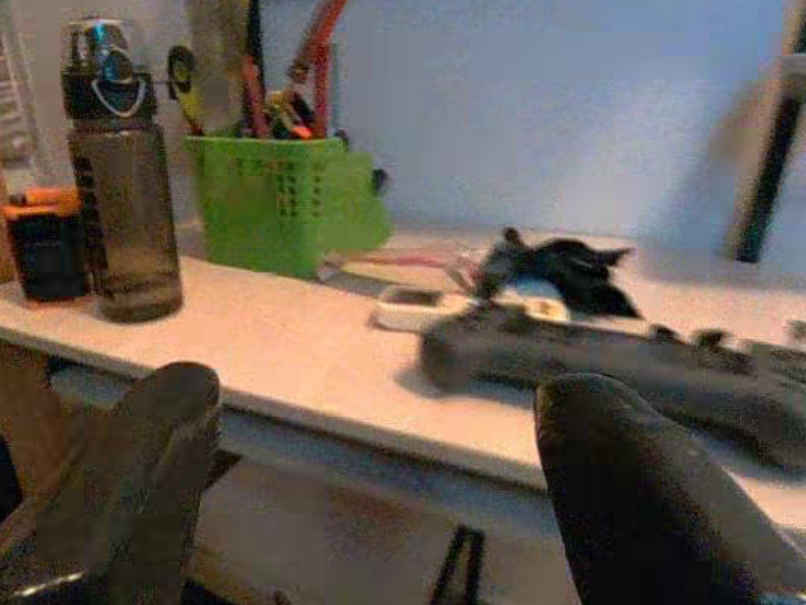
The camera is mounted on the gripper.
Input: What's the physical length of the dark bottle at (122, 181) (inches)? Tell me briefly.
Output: The true length of the dark bottle at (122, 181), not its pixel size, is 8.9 inches.
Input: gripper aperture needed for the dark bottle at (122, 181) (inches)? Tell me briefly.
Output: To grasp the dark bottle at (122, 181), the gripper must open about 2.8 inches.
